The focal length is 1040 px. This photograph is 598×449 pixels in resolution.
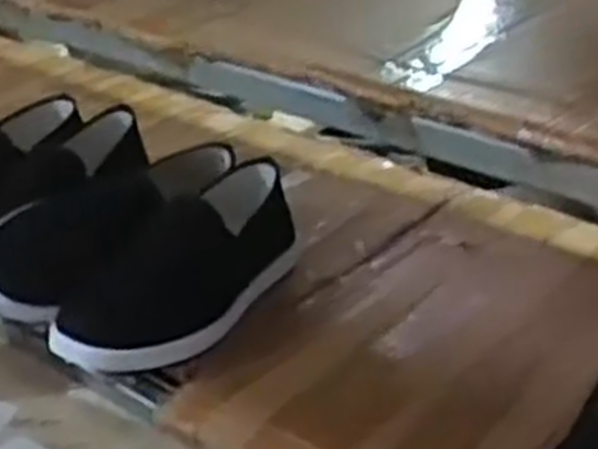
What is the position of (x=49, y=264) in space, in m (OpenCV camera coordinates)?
(-0.205, 0.033, 0.838)

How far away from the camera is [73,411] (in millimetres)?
798

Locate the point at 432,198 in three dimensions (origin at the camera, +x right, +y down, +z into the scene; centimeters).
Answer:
(14.4, -2.8, 114.9)

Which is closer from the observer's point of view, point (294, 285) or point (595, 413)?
point (595, 413)

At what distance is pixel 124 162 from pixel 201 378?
306mm

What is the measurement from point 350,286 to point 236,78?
0.401 metres

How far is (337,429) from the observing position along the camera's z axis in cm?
76.1

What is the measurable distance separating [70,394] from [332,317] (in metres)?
0.236

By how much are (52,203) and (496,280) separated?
0.419m

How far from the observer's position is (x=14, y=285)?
32.41 inches

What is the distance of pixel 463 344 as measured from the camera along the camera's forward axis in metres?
0.838

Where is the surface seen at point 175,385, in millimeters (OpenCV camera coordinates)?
(-96, 126, 805)

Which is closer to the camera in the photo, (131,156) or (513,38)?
(513,38)

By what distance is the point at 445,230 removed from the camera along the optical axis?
1090mm

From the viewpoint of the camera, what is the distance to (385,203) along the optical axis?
3.772ft

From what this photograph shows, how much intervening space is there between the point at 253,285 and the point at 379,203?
0.283m

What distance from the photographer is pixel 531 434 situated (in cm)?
77.9

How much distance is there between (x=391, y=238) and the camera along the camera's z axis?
1.077m

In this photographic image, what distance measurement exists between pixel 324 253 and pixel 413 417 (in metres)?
0.291

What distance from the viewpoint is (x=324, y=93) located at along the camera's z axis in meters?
0.569
